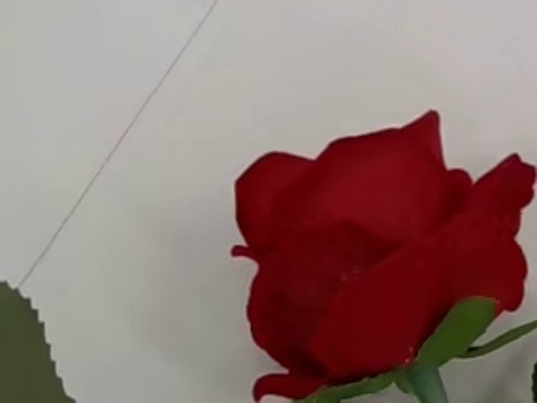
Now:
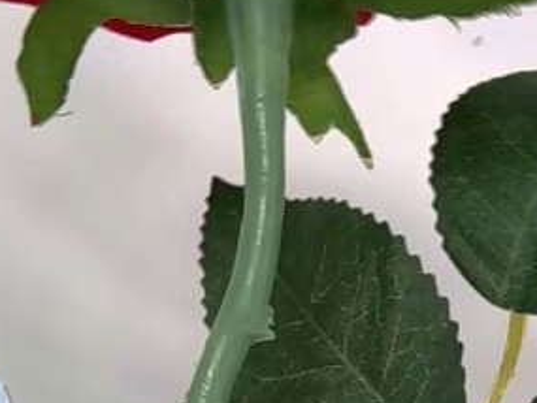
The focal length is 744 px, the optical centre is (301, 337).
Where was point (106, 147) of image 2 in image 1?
hidden
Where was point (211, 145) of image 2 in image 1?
hidden
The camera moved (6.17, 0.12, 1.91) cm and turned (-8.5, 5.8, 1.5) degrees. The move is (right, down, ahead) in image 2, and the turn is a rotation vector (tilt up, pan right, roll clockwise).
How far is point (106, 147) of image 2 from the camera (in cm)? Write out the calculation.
Same point in image 1: hidden, so can't triangulate
Depth by eye ≈ 22.1 cm
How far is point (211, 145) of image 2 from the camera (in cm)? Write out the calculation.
Same point in image 1: hidden, so can't triangulate
Depth by eye ≈ 21.8 cm
